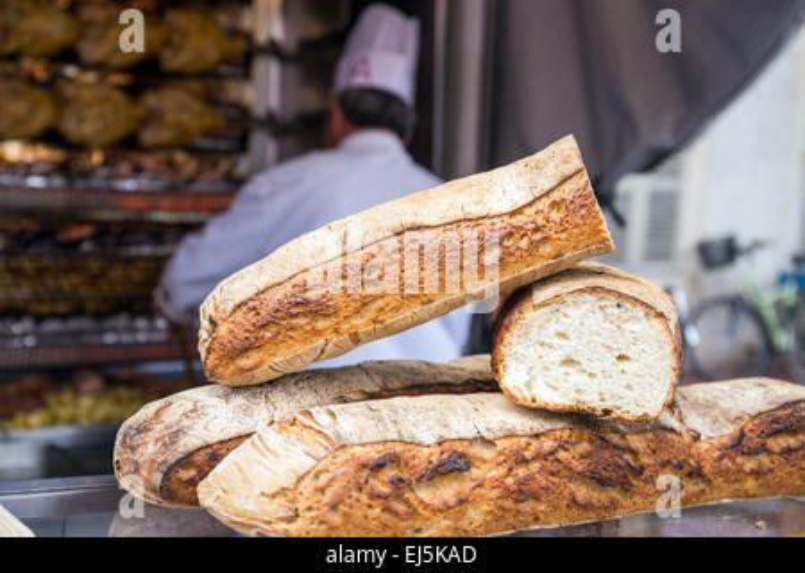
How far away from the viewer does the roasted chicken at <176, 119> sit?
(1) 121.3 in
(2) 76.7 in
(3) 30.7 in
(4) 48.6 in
1

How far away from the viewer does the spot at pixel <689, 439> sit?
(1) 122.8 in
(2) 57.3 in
2

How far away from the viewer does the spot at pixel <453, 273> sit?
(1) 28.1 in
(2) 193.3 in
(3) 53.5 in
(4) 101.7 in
3

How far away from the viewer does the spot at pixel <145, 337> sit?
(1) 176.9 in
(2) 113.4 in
2

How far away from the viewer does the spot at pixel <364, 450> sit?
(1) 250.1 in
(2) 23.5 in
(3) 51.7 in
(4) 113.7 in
3

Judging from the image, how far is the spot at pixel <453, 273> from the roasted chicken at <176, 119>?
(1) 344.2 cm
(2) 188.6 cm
2

